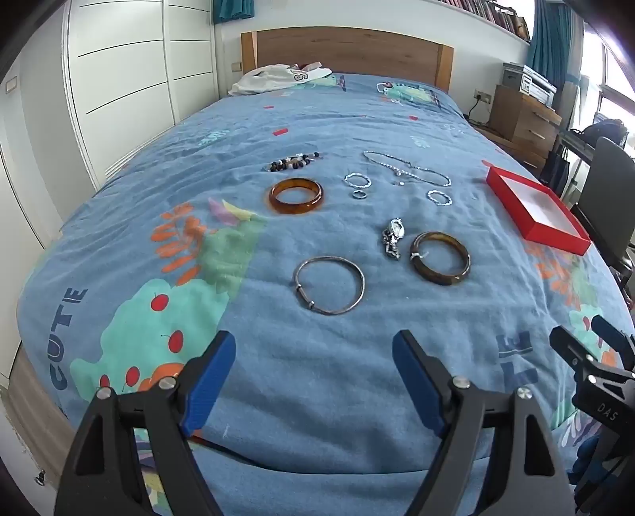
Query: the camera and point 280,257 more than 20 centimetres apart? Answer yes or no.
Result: Yes.
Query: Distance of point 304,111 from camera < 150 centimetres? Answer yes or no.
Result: Yes.
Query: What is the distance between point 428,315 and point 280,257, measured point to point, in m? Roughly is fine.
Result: 0.16 metres.
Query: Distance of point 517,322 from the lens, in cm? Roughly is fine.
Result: 20 centimetres.
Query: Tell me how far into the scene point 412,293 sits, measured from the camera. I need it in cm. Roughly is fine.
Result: 23 centimetres.
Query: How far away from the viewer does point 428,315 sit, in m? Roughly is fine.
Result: 0.21 metres.
